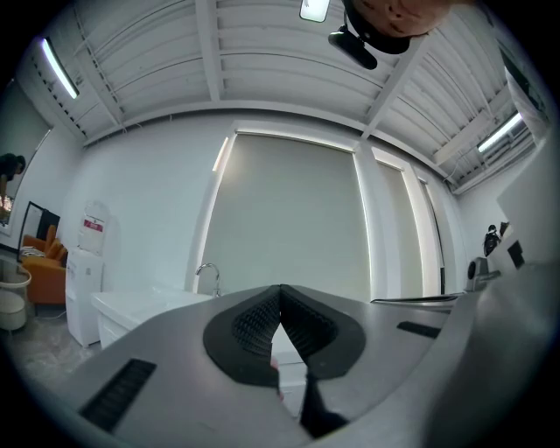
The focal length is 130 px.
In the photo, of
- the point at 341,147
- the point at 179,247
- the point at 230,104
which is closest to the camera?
the point at 179,247

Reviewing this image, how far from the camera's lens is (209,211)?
103.9 centimetres

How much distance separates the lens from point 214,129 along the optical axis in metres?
1.17

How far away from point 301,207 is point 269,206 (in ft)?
0.95

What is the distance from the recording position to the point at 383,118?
3.950 feet

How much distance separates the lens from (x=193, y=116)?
1230mm

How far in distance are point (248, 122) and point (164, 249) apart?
4.989 ft

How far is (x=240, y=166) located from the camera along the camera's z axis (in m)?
1.23

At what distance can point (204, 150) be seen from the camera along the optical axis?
1.06 m

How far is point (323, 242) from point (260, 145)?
122.2 cm

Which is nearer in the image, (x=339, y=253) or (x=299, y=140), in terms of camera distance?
(x=339, y=253)

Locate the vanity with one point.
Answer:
(132, 308)

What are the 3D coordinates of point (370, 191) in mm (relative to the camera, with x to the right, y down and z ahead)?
(972, -339, 1222)

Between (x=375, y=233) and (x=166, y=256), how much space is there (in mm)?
1773

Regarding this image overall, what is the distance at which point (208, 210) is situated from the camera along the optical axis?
103.3cm

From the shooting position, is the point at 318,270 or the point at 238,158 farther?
the point at 238,158

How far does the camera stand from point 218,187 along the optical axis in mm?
1137

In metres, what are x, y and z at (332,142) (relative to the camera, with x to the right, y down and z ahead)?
(0.667, -1.021, 1.448)
